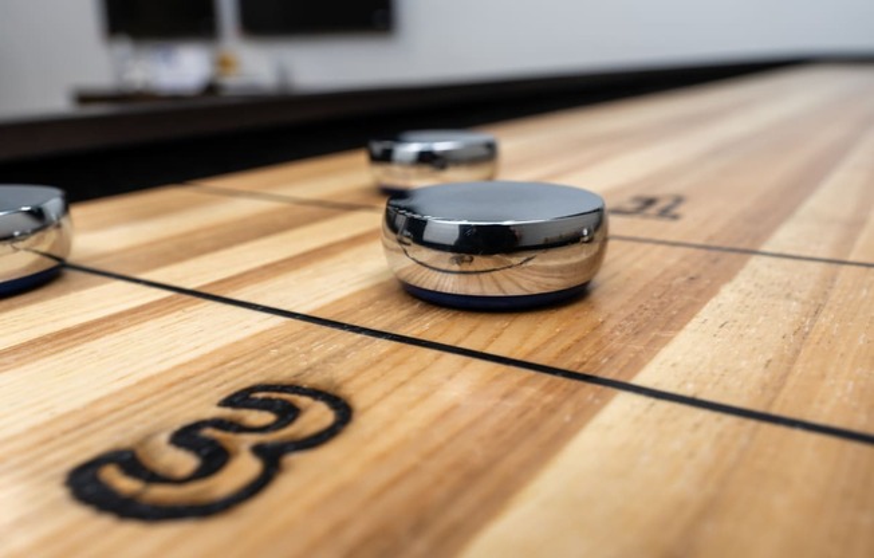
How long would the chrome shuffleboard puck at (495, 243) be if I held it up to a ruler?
5.7 centimeters
